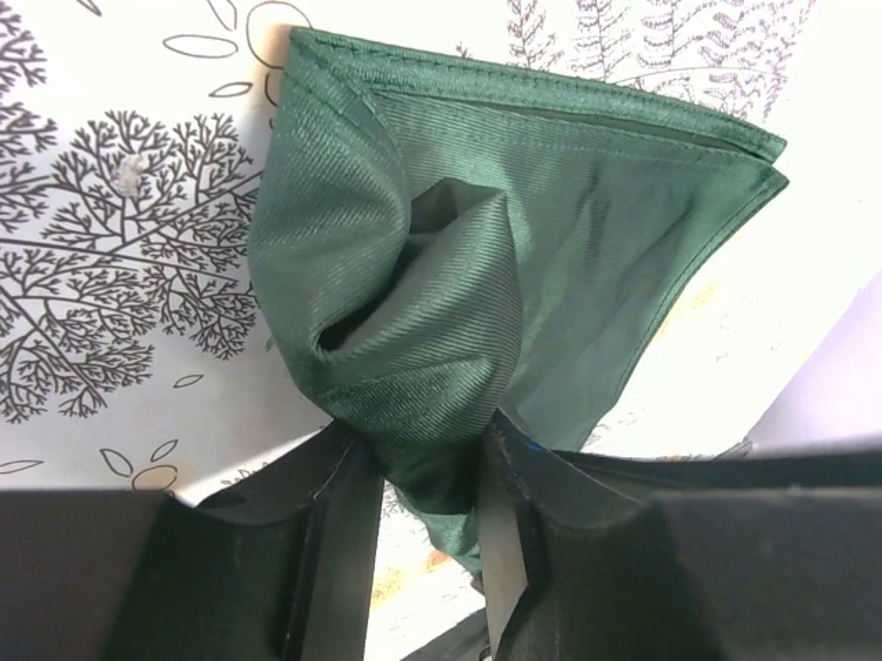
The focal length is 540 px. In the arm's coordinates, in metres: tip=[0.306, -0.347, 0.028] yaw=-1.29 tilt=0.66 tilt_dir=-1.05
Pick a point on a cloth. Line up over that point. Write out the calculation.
Cloth: pixel (478, 234)
Where the gripper would land: (406, 381)
Offset right in the picture ≈ 0.005 m
Offset up in the picture ≈ 0.056 m
Picture right, in the arm's axes = (cos(yaw), sin(yaw)) = (cos(-1.29), sin(-1.29)) = (0.277, -0.961)
Picture up, in the arm's axes = (-sin(yaw), cos(yaw)) = (0.961, 0.277)
Move = offset right × picture right + offset up × picture up = 0.005 × (0.277, -0.961) + 0.056 × (0.961, 0.277) = (0.055, 0.011) m
New position = tip + move = (0.306, -0.347) + (0.055, 0.011) = (0.361, -0.336) m
Length of the move = √(0.055² + 0.011²) = 0.056 m
Lined up before the move (within 0.02 m)? 0.056 ≥ 0.02, so no
